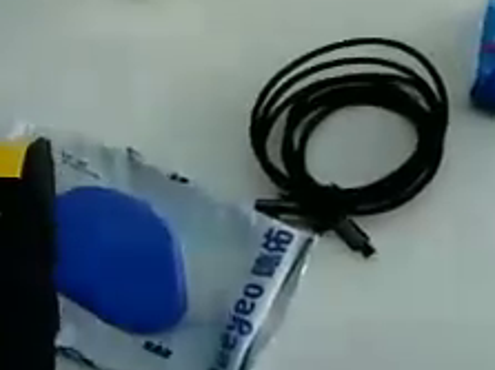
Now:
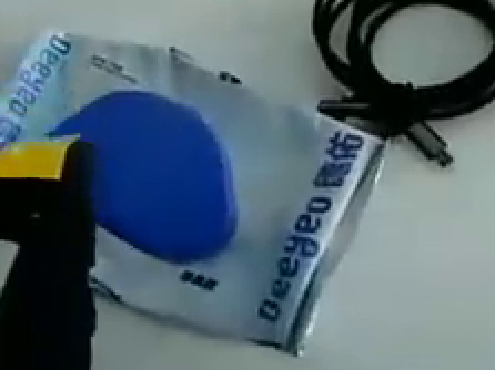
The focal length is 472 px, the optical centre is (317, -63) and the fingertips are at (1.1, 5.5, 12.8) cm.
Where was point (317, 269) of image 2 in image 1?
[252, 344]
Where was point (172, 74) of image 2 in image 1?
[128, 172]
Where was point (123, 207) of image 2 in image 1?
[90, 283]
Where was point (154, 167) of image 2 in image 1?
[115, 252]
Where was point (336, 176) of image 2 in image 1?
[268, 266]
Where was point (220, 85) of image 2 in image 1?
[171, 183]
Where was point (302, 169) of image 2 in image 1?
[241, 259]
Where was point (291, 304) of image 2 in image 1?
out of view
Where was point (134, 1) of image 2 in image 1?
[94, 94]
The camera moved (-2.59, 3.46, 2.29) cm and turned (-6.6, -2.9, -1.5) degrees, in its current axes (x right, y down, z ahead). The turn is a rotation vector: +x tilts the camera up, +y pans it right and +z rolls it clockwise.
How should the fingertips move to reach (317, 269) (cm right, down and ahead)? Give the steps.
In image 1: (252, 344)
Lens distortion: too large to triangulate
Depth by eye ≈ 14.6 cm
Right of the camera ≈ 0.0 cm
Down from the camera ≈ 12.6 cm
From the fingertips = (right, down, depth) − fingertips = (0.0, 12.6, 14.6) − (1.1, 5.5, 12.8) = (-1.1, 7.1, 1.8) cm
Would the fingertips close on that exact spot? no
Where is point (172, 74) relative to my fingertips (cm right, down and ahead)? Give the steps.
In image 1: (128, 172)
Lens distortion: too large to triangulate
Depth by eye ≈ 23.6 cm
Right of the camera ≈ -7.8 cm
Down from the camera ≈ 7.3 cm
From the fingertips = (right, down, depth) − fingertips = (-7.8, 7.3, 23.6) − (1.1, 5.5, 12.8) = (-8.9, 1.8, 10.8) cm
Would the fingertips close on that exact spot? no
